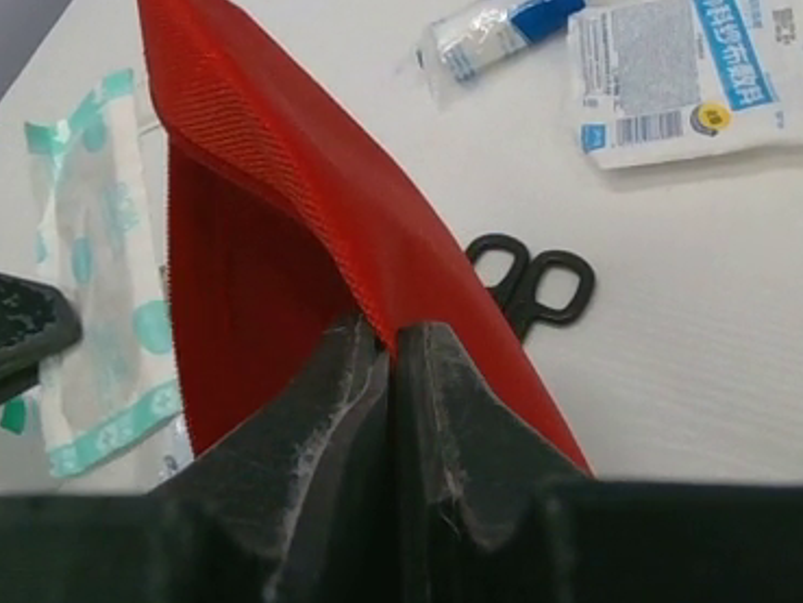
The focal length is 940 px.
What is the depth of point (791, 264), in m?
0.368
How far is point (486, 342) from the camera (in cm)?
15.3
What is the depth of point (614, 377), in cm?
37.1
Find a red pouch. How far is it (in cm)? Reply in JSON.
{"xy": [336, 247], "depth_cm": 14.5}
